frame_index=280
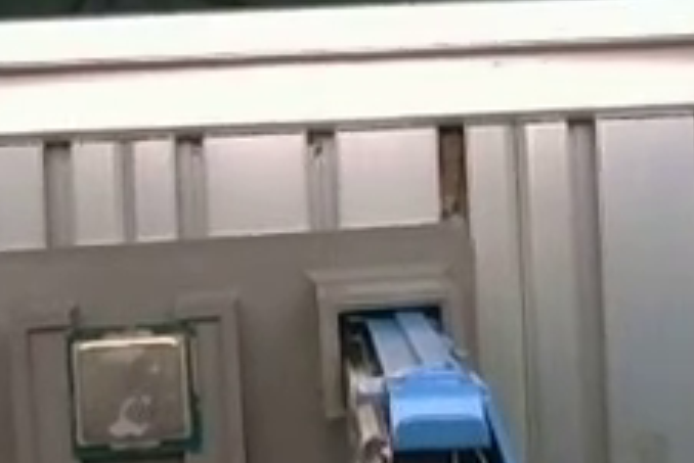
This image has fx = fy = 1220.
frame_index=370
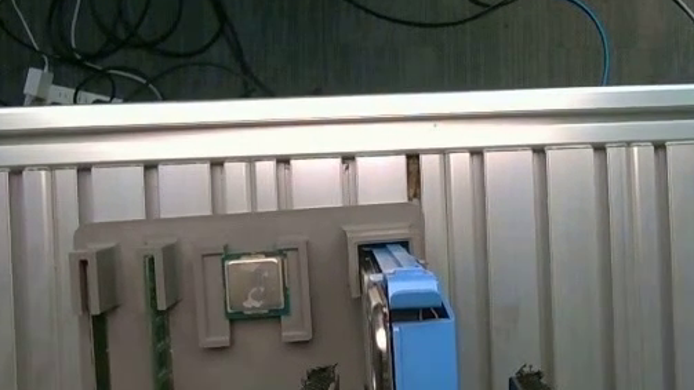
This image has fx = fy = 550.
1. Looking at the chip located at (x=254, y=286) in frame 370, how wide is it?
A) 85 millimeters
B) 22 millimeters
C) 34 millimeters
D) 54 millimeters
C) 34 millimeters
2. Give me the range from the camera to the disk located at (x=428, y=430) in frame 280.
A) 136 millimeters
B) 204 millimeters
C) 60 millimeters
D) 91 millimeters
B) 204 millimeters
